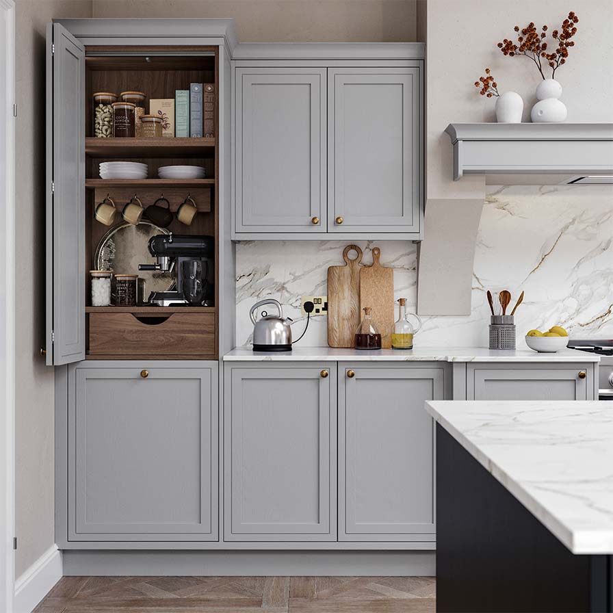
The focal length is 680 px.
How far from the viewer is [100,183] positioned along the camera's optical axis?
117 inches

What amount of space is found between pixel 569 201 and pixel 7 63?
8.56 ft

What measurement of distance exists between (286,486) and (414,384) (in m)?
0.71

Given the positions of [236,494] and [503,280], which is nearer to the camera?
[236,494]

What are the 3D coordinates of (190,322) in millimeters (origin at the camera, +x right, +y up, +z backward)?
(-499, -69, -2920)

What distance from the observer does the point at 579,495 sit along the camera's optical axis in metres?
0.95

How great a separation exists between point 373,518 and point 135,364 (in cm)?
122

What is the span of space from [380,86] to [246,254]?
103cm

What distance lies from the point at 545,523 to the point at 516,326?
2669 mm

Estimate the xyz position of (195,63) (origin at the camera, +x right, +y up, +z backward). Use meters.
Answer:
(-0.51, 1.11, -3.09)

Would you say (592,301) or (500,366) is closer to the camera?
(500,366)

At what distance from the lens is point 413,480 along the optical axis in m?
2.93

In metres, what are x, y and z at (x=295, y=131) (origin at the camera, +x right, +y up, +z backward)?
(-0.05, 0.80, -3.10)

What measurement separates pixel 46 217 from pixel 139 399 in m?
0.85

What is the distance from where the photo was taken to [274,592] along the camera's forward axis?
2807 mm

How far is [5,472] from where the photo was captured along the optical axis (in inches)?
93.8

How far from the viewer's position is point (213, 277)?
10.6 ft

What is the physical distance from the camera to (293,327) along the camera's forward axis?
135 inches

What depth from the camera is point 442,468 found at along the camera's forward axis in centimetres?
181

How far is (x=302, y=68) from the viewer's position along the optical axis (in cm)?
310
